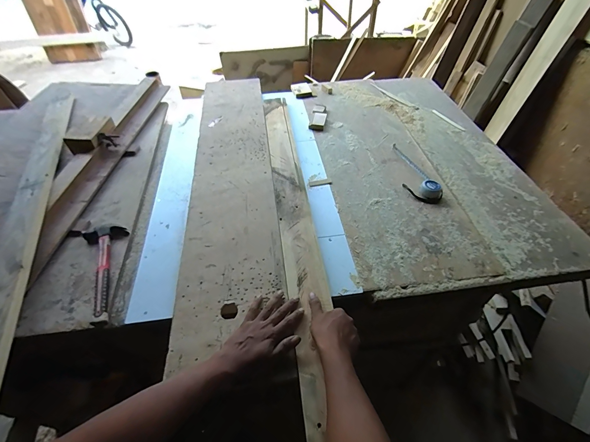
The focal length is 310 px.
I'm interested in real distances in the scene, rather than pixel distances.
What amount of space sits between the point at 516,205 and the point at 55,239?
1194mm

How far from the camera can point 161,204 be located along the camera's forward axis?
2.858ft

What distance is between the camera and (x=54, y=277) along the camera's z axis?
2.338 feet

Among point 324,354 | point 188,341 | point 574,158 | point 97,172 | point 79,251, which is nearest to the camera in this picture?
point 324,354

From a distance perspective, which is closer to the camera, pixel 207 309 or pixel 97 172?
pixel 207 309

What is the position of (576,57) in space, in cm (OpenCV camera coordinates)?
(115.3, -67.1, 126.9)

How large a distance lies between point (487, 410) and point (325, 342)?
1133mm

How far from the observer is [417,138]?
1076 mm

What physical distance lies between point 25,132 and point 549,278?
158.3 cm

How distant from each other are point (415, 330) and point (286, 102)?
3.036ft

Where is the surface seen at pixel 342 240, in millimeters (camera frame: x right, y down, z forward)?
(117, 47, 764)

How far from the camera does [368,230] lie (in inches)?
30.83

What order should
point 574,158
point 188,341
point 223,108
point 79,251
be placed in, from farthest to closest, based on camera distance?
point 574,158, point 223,108, point 79,251, point 188,341

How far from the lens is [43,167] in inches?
33.90

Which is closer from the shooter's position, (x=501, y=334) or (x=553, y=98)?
(x=501, y=334)

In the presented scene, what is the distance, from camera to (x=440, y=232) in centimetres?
77.7

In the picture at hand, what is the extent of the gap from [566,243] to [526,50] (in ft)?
3.75

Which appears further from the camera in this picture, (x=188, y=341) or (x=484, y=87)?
(x=484, y=87)

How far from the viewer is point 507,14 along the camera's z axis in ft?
5.10

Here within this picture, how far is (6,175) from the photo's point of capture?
3.041 ft

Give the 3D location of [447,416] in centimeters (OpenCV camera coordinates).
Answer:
(63.0, 81.1, 128.2)

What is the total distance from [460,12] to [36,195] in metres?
2.13

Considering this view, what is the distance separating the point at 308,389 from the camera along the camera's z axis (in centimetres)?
51.8
